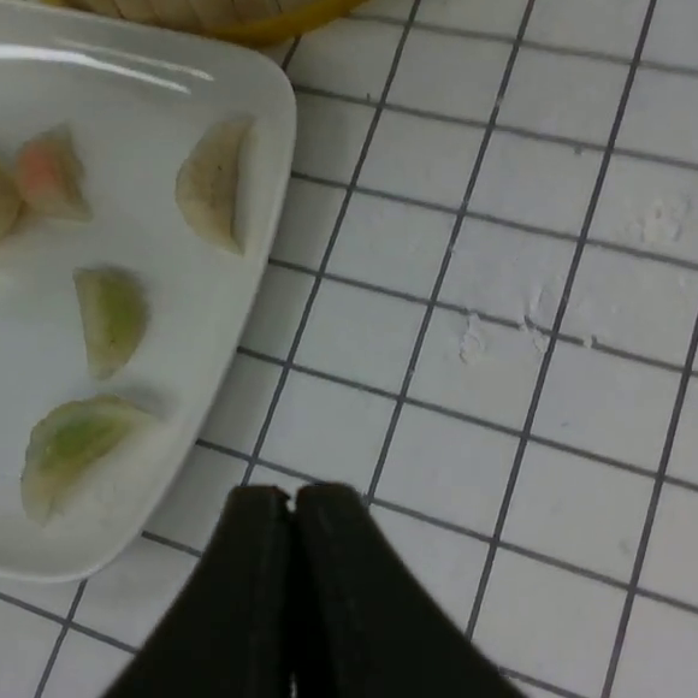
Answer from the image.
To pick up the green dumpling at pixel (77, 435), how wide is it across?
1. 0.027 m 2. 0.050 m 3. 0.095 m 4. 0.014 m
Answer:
1.
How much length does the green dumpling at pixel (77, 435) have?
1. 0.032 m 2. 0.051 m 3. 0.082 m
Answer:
2.
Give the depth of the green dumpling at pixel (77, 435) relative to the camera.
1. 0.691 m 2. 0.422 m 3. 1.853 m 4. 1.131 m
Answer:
2.
